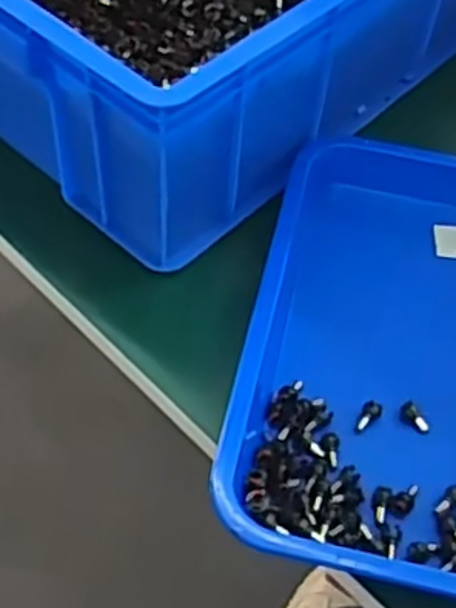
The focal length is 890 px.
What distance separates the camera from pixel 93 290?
0.625 meters

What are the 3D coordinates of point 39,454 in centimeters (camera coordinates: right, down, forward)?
(-27.6, 22.0, 132.5)

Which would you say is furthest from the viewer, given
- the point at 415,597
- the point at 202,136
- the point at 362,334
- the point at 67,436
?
the point at 67,436

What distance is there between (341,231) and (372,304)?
61mm

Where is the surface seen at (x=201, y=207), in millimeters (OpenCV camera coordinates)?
(-19, -67, 615)

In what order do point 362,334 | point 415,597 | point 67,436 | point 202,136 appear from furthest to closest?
point 67,436
point 362,334
point 202,136
point 415,597

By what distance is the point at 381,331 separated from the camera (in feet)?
2.042

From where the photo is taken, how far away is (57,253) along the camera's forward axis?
64.5cm

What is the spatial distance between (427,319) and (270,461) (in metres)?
0.171

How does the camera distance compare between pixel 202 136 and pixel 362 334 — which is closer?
pixel 202 136

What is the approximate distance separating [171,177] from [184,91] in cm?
6.9

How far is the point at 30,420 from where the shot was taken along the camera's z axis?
1.360 m

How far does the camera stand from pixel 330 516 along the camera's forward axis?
0.520m

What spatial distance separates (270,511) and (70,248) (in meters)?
0.248

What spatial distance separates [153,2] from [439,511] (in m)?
0.440

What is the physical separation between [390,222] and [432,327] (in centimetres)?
9.1

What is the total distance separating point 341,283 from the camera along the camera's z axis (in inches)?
25.07

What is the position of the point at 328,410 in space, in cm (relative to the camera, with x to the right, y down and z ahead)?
(6.4, 6.7, 56.6)

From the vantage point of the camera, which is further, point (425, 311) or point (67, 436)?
point (67, 436)

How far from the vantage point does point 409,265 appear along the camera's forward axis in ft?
2.141

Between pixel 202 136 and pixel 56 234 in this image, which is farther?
pixel 56 234

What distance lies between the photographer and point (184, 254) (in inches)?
24.82

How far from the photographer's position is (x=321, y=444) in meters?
0.548
